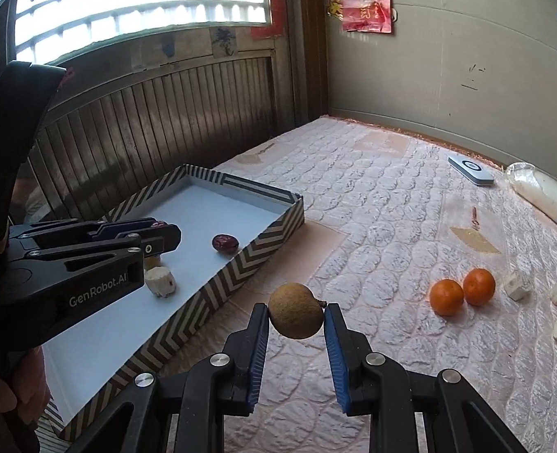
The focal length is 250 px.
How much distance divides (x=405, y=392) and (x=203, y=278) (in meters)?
0.213

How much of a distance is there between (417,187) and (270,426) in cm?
35.9

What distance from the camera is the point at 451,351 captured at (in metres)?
0.147

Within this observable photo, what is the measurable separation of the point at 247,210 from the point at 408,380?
0.280 metres

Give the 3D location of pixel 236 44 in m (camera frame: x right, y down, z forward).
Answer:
(-0.106, -0.438, 0.486)

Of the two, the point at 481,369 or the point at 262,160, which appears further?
the point at 262,160

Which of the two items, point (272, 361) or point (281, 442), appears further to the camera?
point (272, 361)

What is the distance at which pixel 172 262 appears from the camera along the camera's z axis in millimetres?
258

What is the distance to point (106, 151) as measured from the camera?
0.363 meters

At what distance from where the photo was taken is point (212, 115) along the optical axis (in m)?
0.534

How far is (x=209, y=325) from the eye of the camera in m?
0.196

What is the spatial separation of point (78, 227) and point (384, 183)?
371 mm

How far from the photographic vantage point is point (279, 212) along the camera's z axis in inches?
11.90

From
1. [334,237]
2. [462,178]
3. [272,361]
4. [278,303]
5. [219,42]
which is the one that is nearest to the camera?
[278,303]

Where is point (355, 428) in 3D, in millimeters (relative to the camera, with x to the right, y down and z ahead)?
(49, 130, 119)

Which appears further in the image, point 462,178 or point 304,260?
point 462,178

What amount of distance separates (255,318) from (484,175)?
1.539 ft

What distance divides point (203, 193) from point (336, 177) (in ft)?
0.664

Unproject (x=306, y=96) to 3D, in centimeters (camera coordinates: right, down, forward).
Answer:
(8.6, -42.1, 73.5)

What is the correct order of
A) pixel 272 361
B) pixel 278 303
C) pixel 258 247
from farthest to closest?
pixel 258 247 → pixel 272 361 → pixel 278 303

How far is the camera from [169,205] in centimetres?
35.1

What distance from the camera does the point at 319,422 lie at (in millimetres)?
127

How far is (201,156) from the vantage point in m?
0.553
